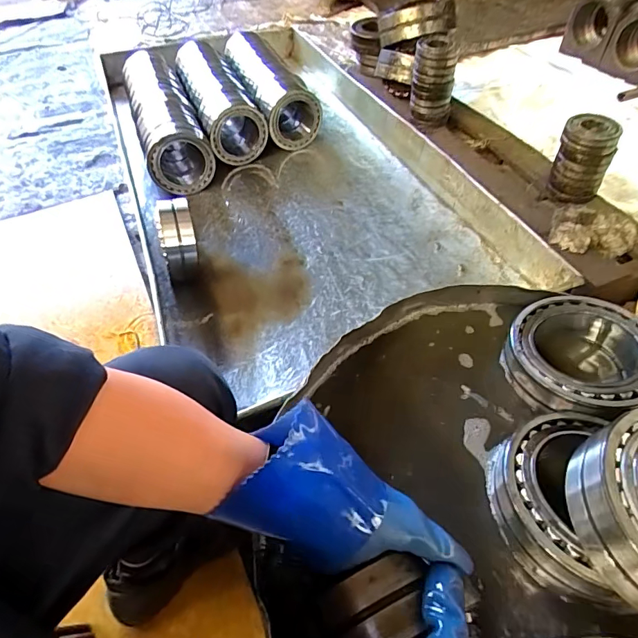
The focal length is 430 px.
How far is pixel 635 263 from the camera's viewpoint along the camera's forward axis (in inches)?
36.45

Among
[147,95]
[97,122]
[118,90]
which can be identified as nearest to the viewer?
[147,95]

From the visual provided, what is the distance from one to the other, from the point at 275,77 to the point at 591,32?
54.87 inches

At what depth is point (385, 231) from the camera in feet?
3.268

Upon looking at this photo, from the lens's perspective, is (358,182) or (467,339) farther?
(358,182)

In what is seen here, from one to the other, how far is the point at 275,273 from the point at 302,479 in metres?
0.657

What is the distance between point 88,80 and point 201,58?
0.748 m

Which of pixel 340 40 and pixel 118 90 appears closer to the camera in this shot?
pixel 118 90

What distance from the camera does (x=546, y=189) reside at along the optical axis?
106.6 cm

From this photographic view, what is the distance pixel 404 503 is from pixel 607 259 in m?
0.828

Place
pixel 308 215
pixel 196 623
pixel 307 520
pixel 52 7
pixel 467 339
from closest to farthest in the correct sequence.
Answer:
pixel 307 520 < pixel 467 339 < pixel 196 623 < pixel 308 215 < pixel 52 7

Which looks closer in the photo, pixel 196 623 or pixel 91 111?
pixel 196 623

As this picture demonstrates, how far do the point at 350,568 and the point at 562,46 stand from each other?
218.8 centimetres

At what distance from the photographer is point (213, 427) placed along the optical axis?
1.118 ft

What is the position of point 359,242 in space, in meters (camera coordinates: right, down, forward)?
(0.091, -0.172, 0.974)

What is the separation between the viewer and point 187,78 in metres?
1.213

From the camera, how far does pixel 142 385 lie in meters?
0.334

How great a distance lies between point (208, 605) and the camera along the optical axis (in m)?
0.672

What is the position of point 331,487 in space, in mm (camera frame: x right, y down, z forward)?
(9, 125, 321)

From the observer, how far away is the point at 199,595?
682mm

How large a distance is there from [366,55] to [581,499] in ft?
4.323

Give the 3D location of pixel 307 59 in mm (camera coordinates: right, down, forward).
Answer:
(-35, -794, 1328)

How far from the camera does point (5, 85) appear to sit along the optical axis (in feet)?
5.429
